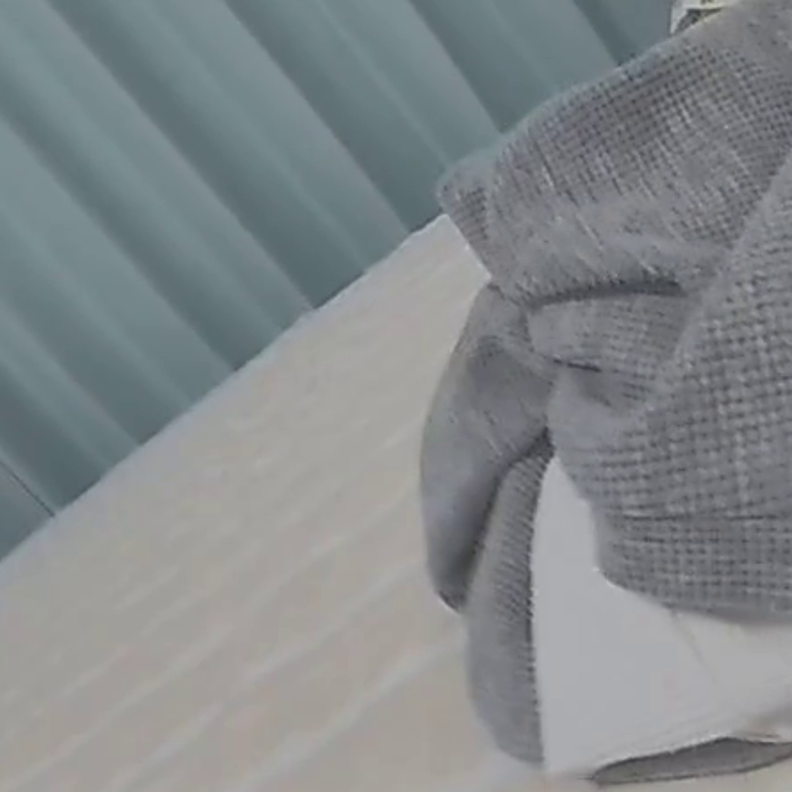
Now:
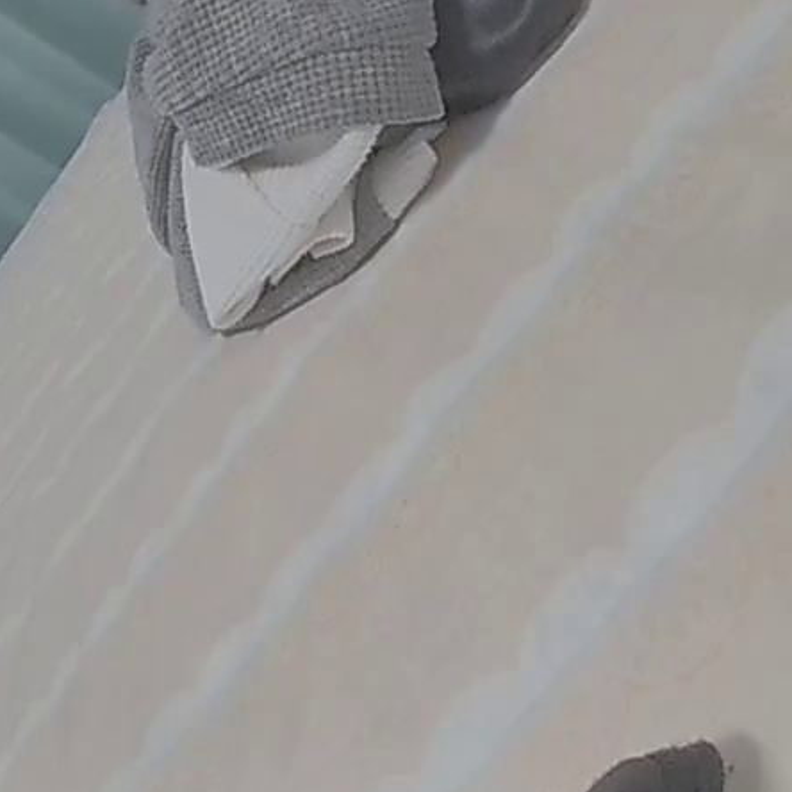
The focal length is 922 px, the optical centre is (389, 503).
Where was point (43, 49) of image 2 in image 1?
[246, 241]
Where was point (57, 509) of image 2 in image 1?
out of view
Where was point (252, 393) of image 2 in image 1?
out of view
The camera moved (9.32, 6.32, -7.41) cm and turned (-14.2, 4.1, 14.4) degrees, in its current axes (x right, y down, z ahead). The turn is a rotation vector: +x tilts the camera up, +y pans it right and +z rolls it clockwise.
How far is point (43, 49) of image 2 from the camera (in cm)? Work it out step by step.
Same point in image 1: (246, 241)
Lens distortion: too large to triangulate
Depth by eye: about 134.2 cm
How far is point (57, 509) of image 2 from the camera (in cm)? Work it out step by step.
Same point in image 1: out of view, so can't triangulate
Depth by eye: about 41.6 cm
